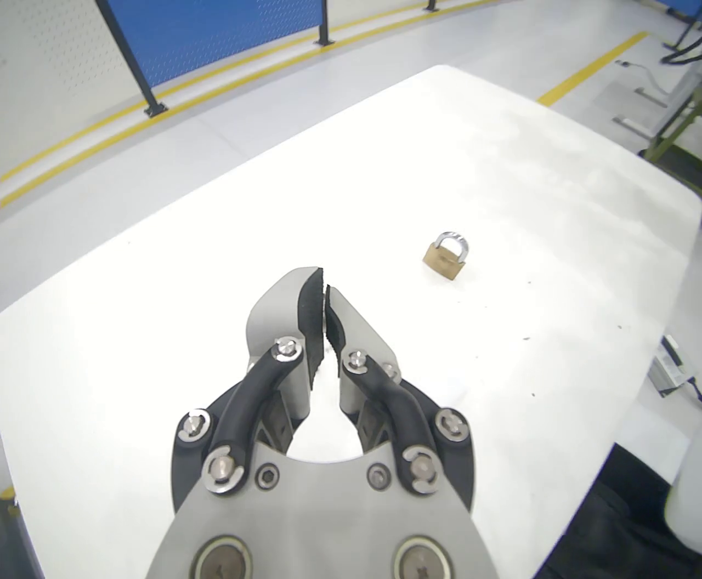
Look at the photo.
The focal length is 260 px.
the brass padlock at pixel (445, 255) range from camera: 0.306m
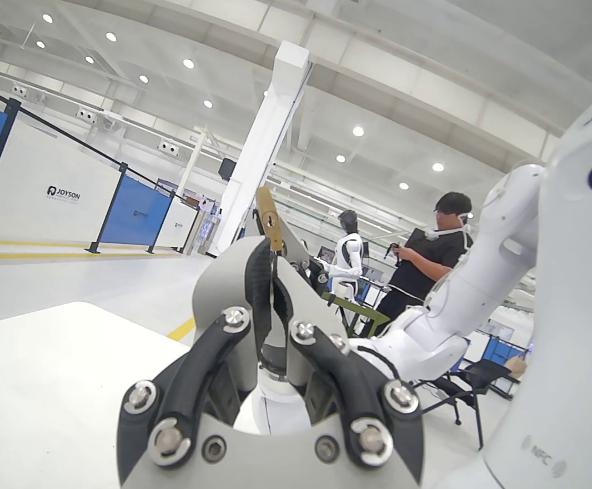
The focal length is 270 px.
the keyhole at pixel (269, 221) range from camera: 0.194m
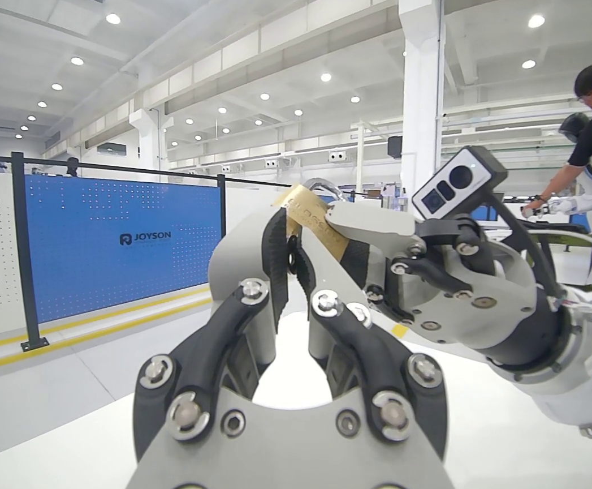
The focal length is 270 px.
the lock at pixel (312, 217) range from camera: 0.149m
